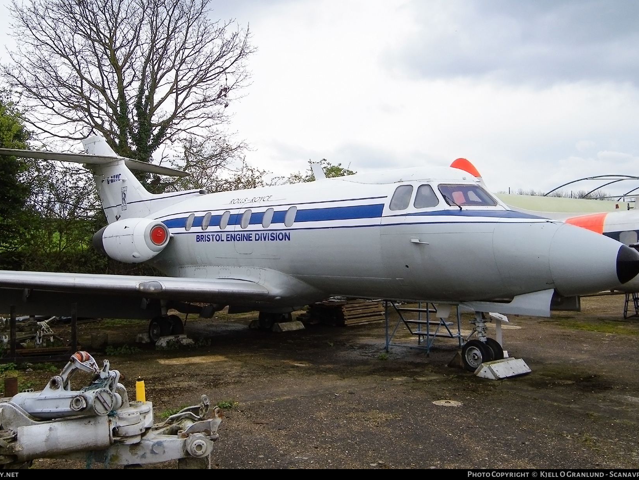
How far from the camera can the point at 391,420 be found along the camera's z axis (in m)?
5.98

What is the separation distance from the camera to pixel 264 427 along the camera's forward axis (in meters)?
5.70

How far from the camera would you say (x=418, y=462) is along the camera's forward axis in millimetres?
4709

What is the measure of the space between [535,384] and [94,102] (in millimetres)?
20368

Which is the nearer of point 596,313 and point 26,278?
point 26,278

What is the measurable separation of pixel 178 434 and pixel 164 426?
0.86 ft

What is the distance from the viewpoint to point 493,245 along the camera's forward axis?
24.3 feet

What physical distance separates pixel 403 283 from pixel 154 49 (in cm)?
1912

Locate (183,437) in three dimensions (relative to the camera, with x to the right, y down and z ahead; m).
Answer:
(-0.96, 1.39, 3.81)

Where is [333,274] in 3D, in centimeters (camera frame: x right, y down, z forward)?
(24, 60, 933)

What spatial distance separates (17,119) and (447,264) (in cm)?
1641

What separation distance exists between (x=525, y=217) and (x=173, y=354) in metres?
6.82

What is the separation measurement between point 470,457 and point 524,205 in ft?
61.6

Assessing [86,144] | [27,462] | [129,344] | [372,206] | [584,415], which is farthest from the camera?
[86,144]

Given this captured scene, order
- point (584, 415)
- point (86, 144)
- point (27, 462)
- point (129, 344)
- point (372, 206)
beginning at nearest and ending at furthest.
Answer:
point (27, 462) → point (584, 415) → point (372, 206) → point (129, 344) → point (86, 144)

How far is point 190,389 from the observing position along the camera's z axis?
738 centimetres

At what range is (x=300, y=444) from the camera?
518cm

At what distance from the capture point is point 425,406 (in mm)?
6521

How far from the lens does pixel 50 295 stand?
10.6 metres

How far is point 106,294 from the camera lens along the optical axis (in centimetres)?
1071

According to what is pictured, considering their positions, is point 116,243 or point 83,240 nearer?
point 116,243

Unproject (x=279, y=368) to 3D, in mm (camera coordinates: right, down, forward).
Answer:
(-668, 2121, 8967)

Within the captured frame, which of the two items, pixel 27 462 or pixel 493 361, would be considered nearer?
pixel 27 462
